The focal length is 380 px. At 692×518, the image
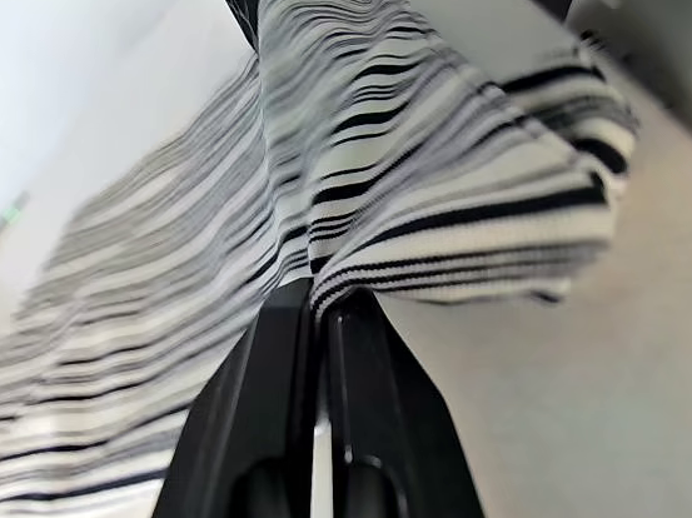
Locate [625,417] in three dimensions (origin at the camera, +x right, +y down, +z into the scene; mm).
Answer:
(68, 38, 93)

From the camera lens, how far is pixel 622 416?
0.308ft

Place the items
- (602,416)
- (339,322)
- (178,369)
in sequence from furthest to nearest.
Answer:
(178,369) → (602,416) → (339,322)

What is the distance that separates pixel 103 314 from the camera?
25.0 cm

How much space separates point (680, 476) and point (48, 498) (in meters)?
0.254

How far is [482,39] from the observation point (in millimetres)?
132

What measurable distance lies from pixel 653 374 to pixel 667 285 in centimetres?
2.3

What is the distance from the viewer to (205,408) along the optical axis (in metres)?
0.060

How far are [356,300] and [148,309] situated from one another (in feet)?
0.662

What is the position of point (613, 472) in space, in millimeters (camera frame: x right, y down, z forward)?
(63, 50, 90)

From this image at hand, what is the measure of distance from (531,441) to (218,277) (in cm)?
16.1

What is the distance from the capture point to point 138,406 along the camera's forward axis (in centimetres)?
18.9

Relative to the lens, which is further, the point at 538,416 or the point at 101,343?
the point at 101,343

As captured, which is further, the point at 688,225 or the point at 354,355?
the point at 688,225

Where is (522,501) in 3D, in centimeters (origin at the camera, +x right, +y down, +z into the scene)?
(4.4, 6.0, 9.4)

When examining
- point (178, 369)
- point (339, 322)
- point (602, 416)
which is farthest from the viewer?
point (178, 369)

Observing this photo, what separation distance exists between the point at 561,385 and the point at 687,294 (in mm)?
38

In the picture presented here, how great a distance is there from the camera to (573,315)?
0.329ft

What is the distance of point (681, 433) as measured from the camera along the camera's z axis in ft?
0.287

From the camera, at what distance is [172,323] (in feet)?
0.690

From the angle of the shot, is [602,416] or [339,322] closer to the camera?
[339,322]

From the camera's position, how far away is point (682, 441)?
87mm

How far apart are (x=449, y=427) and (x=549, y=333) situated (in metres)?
0.056
